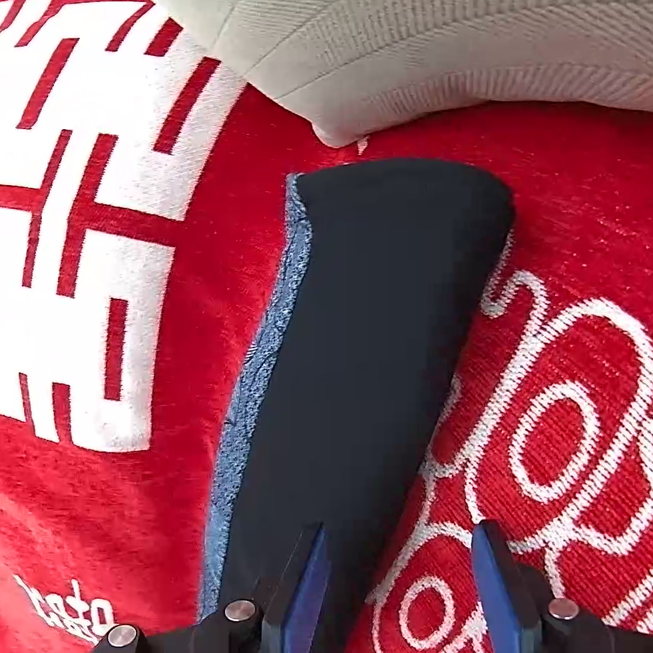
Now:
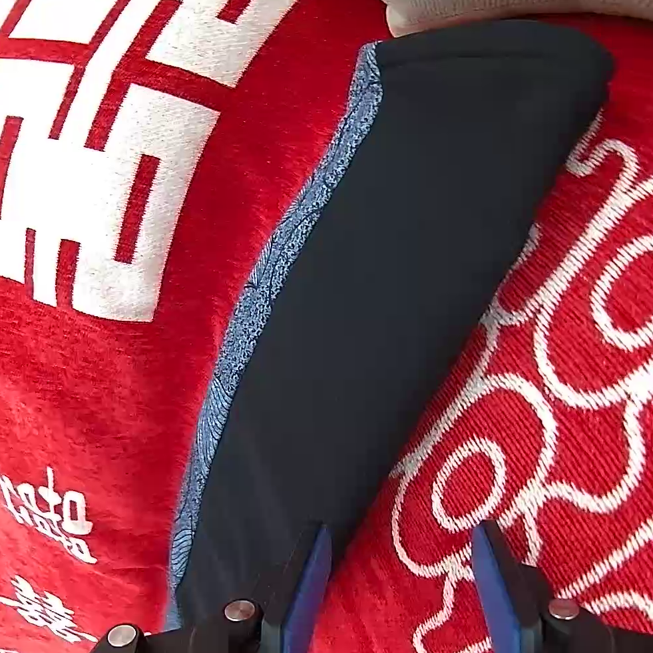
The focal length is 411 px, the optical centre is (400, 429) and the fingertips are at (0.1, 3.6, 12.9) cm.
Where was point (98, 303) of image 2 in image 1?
[96, 438]
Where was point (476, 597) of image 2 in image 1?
out of view
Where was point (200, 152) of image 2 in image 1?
[163, 289]
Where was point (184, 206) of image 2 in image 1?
[159, 342]
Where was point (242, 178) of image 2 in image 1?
[207, 308]
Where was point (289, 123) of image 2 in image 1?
[241, 247]
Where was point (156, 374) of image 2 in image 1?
[160, 494]
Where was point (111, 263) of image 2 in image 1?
[102, 402]
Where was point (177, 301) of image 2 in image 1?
[168, 429]
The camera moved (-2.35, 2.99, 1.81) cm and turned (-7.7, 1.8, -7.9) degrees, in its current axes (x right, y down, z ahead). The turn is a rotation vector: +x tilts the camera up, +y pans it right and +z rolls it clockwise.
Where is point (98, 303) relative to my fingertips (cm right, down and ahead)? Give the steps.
In image 1: (96, 438)
Lens distortion: too large to triangulate
Estimated depth ~ 22.1 cm
Right of the camera ~ -21.3 cm
Down from the camera ~ -8.9 cm
Offset = (right, down, depth) - fingertips = (-21.3, -8.9, 22.1) - (0.1, 3.6, 12.9) = (-21.4, -12.5, 9.2) cm
Between the fingers? no
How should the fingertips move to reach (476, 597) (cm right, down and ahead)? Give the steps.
In image 1: out of view, so can't triangulate
Estimated depth ~ 11.9 cm
Right of the camera ~ 2.3 cm
Down from the camera ~ 5.2 cm
Offset = (right, down, depth) - fingertips = (2.3, 5.2, 11.9) - (0.1, 3.6, 12.9) = (2.2, 1.6, -1.0) cm
Between the fingers? maybe
